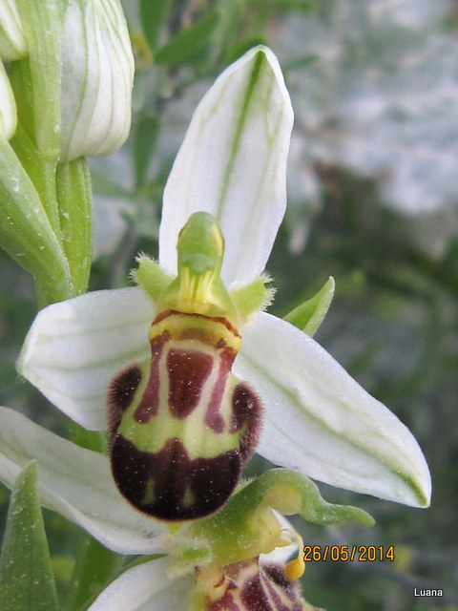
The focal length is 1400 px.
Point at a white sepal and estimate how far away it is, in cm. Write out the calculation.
Location: (234, 165)
Opposite edges: (226, 284), (259, 47)
Span in pixels = √((259 - 226)² + (284 - 47)²) = 239 px
Real span ≈ 1.5 cm
Distance from the camera = focal length × real span / span in pixels = 1400 × 1.5 / 239 = 8.8 cm
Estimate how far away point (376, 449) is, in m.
0.080
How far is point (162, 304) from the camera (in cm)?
8.1
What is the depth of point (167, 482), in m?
0.075
